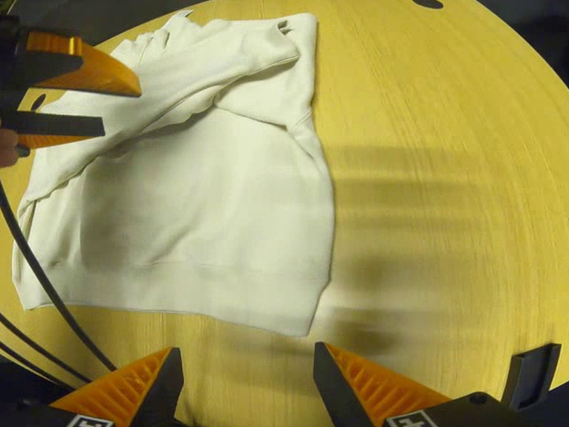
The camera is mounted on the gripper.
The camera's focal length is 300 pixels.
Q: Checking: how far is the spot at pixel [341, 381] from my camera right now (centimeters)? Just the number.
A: 10.8
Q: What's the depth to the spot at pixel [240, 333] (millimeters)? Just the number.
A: 240
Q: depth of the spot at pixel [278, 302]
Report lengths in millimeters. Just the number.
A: 236
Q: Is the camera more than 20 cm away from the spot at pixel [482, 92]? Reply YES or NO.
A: YES
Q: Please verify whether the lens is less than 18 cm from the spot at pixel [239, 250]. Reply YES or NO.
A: NO
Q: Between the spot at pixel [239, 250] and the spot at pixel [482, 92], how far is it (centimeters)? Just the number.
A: 34.0
